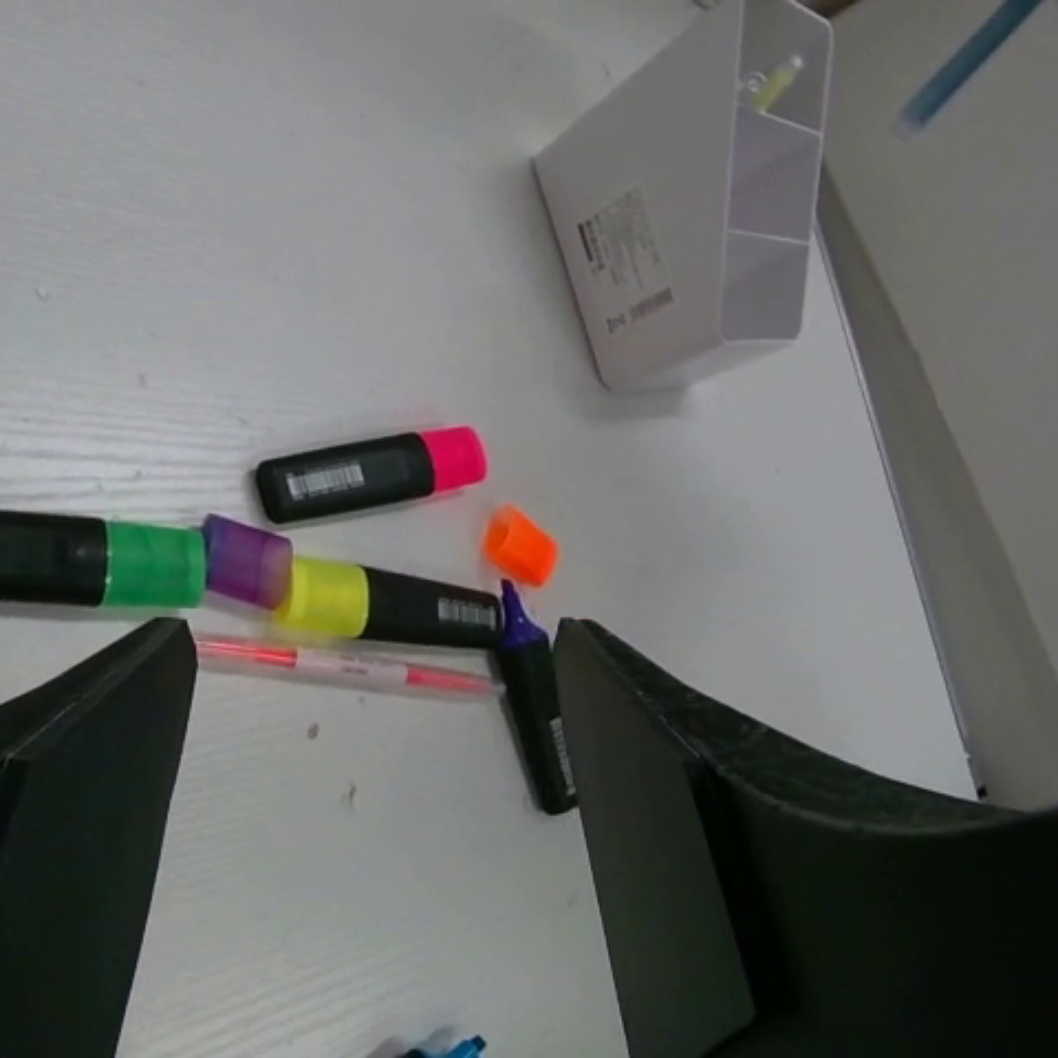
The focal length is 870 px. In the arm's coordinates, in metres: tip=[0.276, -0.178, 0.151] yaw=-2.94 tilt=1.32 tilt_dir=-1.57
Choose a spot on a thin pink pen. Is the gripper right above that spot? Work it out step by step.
Thin pink pen: at (344, 668)
Where the gripper would land: (94, 731)
Offset right in the picture ≈ 0.088 m
Offset up in the picture ≈ 0.030 m
Picture right, in the arm's axes = (cos(yaw), sin(yaw)) = (cos(-2.94), sin(-2.94)) = (-0.980, -0.200)
Picture up, in the arm's axes = (-sin(yaw), cos(yaw)) = (0.200, -0.980)
Move = offset right × picture right + offset up × picture up = 0.088 × (-0.980, -0.200) + 0.030 × (0.200, -0.980) = (-0.080, -0.047) m
Goal = tip + move = (0.276, -0.178) + (-0.080, -0.047) = (0.196, -0.225) m
Length of the move = √((-0.080)² + (-0.047)²) = 0.093 m
Lined up (within 0.02 m)? 0.093 ≥ 0.02, so no
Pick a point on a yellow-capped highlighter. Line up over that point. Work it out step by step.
Yellow-capped highlighter: at (380, 602)
Where the gripper would land: (94, 731)
Offset right in the picture ≈ 0.092 m
Offset up in the picture ≈ 0.053 m
Picture right, in the arm's axes = (cos(yaw), sin(yaw)) = (cos(-2.94), sin(-2.94)) = (-0.980, -0.200)
Picture up, in the arm's axes = (-sin(yaw), cos(yaw)) = (0.200, -0.980)
Move = offset right × picture right + offset up × picture up = 0.092 × (-0.980, -0.200) + 0.053 × (0.200, -0.980) = (-0.080, -0.070) m
Goal = tip + move = (0.276, -0.178) + (-0.080, -0.070) = (0.196, -0.248) m
Length of the move = √((-0.080)² + (-0.070)²) = 0.106 m
Lined up to begin with (within 0.02 m)? 0.106 ≥ 0.02, so no
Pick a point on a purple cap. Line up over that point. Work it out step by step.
Purple cap: at (247, 563)
Where the gripper would land: (94, 731)
Offset right in the picture ≈ 0.039 m
Offset up in the picture ≈ 0.057 m
Picture right, in the arm's axes = (cos(yaw), sin(yaw)) = (cos(-2.94), sin(-2.94)) = (-0.980, -0.200)
Picture up, in the arm's axes = (-sin(yaw), cos(yaw)) = (0.200, -0.980)
Move = offset right × picture right + offset up × picture up = 0.039 × (-0.980, -0.200) + 0.057 × (0.200, -0.980) = (-0.027, -0.064) m
Goal = tip + move = (0.276, -0.178) + (-0.027, -0.064) = (0.249, -0.242) m
Length of the move = √((-0.027)² + (-0.064)²) = 0.069 m
Lined up to begin with (within 0.02 m)? 0.069 ≥ 0.02, so no
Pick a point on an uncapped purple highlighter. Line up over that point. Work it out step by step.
Uncapped purple highlighter: at (536, 706)
Where the gripper would land: (94, 731)
Offset right in the picture ≈ 0.174 m
Offset up in the picture ≈ 0.024 m
Picture right, in the arm's axes = (cos(yaw), sin(yaw)) = (cos(-2.94), sin(-2.94)) = (-0.980, -0.200)
Picture up, in the arm's axes = (-sin(yaw), cos(yaw)) = (0.200, -0.980)
Move = offset right × picture right + offset up × picture up = 0.174 × (-0.980, -0.200) + 0.024 × (0.200, -0.980) = (-0.166, -0.058) m
Goal = tip + move = (0.276, -0.178) + (-0.166, -0.058) = (0.110, -0.236) m
Length of the move = √((-0.166)² + (-0.058)²) = 0.176 m
Lined up to begin with (within 0.02 m)? 0.176 ≥ 0.02, so no
